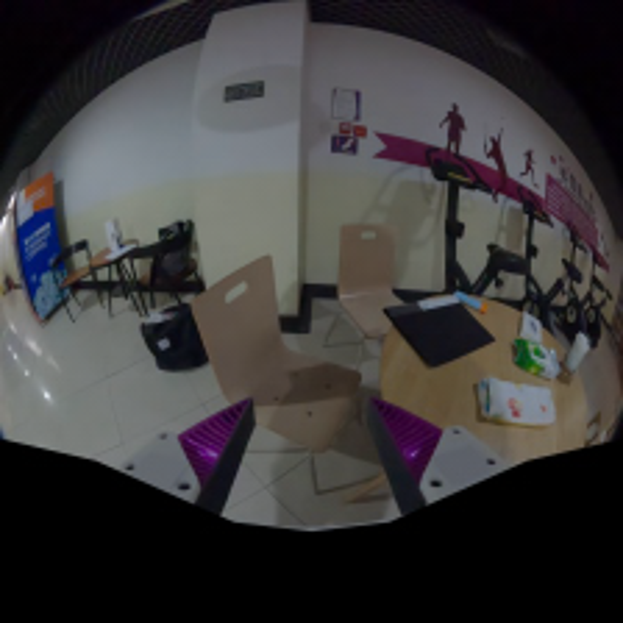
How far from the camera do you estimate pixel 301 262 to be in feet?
6.038

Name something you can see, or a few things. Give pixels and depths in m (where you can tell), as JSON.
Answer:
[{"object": "wooden chair", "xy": [246, 326], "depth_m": 0.840}, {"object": "table", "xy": [460, 362], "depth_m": 0.542}, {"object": "dark board", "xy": [438, 335], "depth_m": 0.622}, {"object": "blue poster", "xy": [40, 246]}]

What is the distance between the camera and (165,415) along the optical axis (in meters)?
1.130

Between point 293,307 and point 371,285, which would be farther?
point 293,307

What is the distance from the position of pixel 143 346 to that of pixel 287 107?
76.04 inches

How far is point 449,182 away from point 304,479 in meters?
2.013

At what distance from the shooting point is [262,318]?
91.8cm

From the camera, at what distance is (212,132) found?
1.074m

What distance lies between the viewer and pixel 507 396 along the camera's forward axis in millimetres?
413

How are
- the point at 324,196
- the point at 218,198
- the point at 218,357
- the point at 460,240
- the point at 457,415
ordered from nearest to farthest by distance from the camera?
1. the point at 457,415
2. the point at 218,357
3. the point at 218,198
4. the point at 324,196
5. the point at 460,240

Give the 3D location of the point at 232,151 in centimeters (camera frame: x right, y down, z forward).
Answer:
(-47.2, -94.3, 116.2)

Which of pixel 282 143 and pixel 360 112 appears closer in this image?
pixel 282 143

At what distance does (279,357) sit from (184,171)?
5.432ft

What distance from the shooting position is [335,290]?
2248 mm

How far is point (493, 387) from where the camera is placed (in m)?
0.427

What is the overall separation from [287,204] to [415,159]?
1.163 metres

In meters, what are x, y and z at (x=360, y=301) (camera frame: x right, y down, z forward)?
(0.290, -0.052, 1.443)

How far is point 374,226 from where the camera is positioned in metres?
1.342
